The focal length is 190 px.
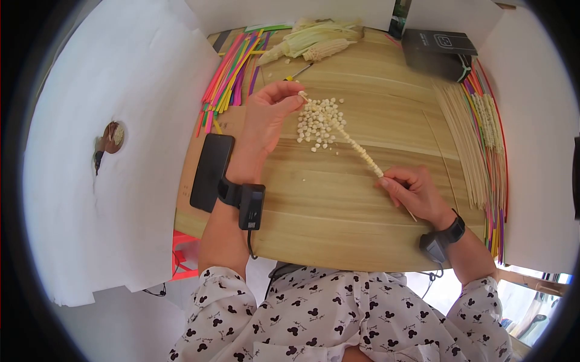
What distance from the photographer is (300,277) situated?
0.385m

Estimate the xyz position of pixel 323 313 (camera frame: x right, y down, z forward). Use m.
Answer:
(0.026, 0.184, 0.205)

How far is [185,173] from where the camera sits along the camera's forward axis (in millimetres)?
356

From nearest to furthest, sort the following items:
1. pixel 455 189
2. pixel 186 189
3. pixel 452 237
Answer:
pixel 452 237
pixel 455 189
pixel 186 189

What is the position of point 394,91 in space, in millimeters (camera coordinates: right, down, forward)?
(195, -193, 337)

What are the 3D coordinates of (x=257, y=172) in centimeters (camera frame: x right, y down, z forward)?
(-7.4, -1.0, 28.1)

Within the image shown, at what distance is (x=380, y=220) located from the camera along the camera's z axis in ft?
0.984

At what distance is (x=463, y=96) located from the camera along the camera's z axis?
0.309 meters

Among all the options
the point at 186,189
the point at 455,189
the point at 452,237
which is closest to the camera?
the point at 452,237

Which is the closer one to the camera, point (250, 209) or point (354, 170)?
point (250, 209)

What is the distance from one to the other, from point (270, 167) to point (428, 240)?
320 mm

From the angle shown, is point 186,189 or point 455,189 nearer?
point 455,189

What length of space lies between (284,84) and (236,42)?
1.033 feet

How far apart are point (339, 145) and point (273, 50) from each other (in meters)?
0.281

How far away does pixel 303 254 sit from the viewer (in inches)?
12.19

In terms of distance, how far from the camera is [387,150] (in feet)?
1.070

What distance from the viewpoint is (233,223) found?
270 millimetres

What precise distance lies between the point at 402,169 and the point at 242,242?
28.2 centimetres

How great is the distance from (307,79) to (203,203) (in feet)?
1.146

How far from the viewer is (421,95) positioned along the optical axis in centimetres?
32.8

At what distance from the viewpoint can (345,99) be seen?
0.346m

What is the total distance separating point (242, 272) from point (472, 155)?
0.540 metres

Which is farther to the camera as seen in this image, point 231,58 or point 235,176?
point 231,58
